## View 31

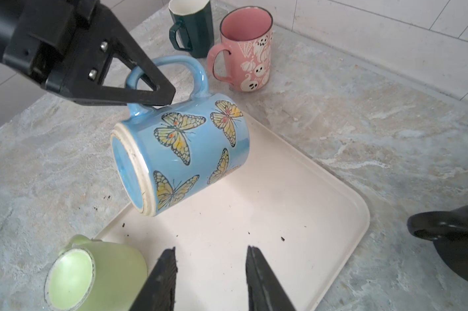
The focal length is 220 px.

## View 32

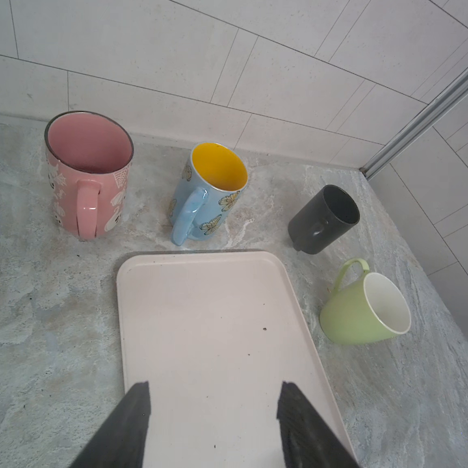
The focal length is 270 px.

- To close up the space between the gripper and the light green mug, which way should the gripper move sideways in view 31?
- Left
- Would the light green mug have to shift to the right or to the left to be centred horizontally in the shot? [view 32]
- Left
